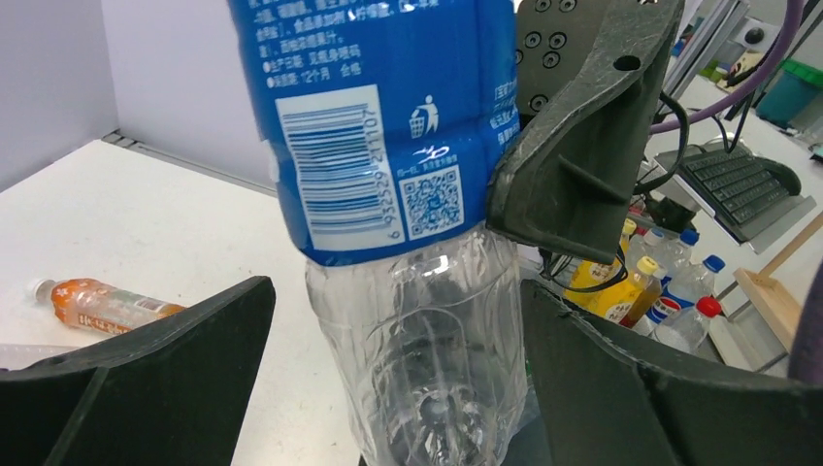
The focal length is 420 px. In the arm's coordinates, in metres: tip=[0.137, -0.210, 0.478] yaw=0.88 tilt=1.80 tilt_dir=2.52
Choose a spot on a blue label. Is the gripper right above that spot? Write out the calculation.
Blue label: pixel (384, 138)
Spot straight below the gripper: (394, 285)
Error right in the picture: about -0.020 m
Error up in the picture: about -0.019 m (as if seen from straight overhead; perspective puts the point's pixel above the landing spot)
Picture right, in the arm's axes = (cos(yaw), sin(yaw)) = (cos(0.88), sin(0.88)) = (0.637, 0.771)
Picture up, in the arm's axes = (-sin(yaw), cos(yaw)) = (-0.771, 0.637)
Move = error right * picture right + error up * picture up = -0.020 * (0.637, 0.771) + (-0.019) * (-0.771, 0.637) = (0.002, -0.028) m
New position = tip + move = (0.137, -0.210) + (0.002, -0.028) = (0.139, -0.238) m
Distance to move = sqrt(0.002^2 + (-0.028)^2) = 0.028 m
Lined up (within 0.02 m)? 0.028 >= 0.02, so no
